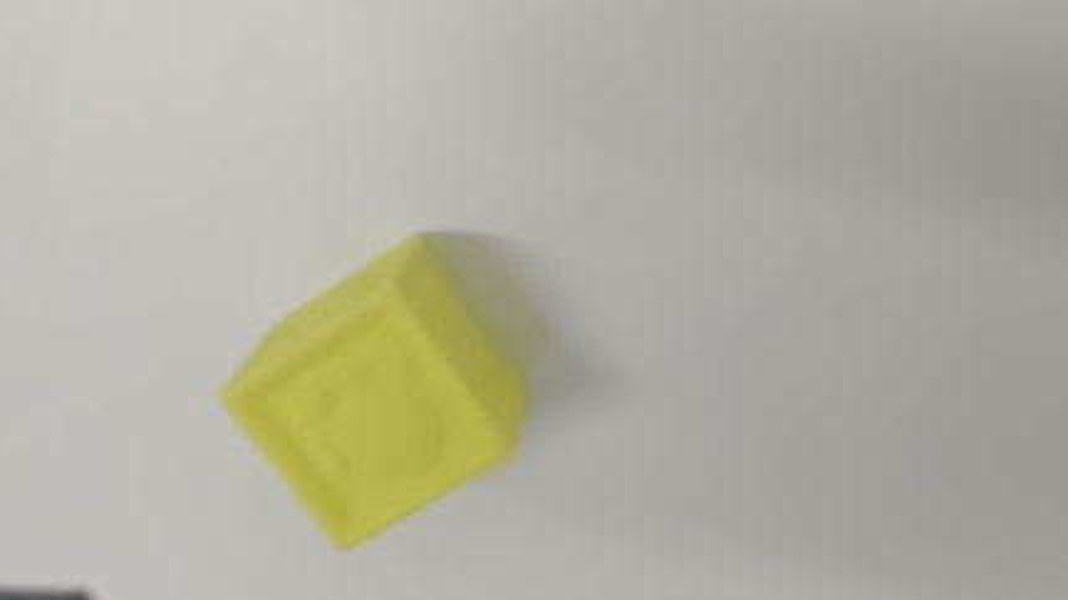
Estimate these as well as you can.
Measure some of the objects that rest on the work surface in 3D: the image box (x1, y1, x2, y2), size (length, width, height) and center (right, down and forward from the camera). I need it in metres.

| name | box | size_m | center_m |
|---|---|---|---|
| yellow cube block | [223, 238, 525, 548] | [0.057, 0.056, 0.049] | [-0.040, 0.021, 0.339] |

